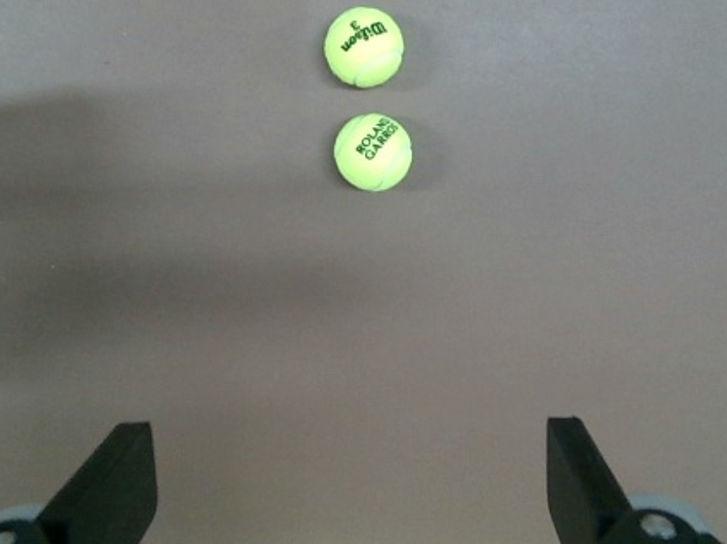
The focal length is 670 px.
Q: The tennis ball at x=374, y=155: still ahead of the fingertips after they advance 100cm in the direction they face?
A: no
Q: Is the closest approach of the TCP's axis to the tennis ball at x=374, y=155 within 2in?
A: yes
